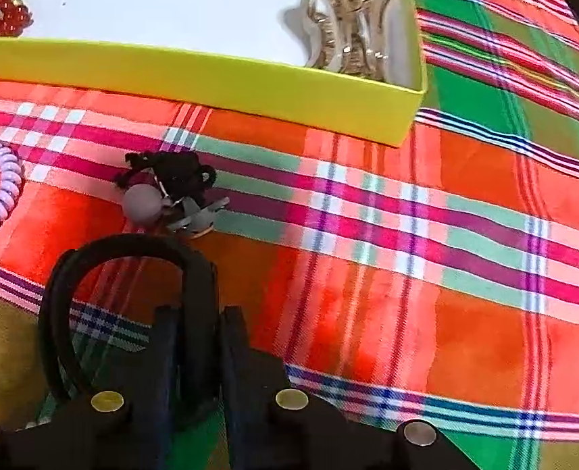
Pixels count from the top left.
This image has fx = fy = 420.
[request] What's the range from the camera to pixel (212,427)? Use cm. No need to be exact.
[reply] About 12 centimeters.
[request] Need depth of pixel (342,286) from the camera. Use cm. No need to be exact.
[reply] I'd estimate 15 centimeters.
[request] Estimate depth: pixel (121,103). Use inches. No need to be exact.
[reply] Somewhere near 7 inches.
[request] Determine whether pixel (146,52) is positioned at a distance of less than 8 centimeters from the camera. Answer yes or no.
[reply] No
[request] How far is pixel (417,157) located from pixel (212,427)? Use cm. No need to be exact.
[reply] Around 14 centimeters.
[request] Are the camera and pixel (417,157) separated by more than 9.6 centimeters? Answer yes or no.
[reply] Yes
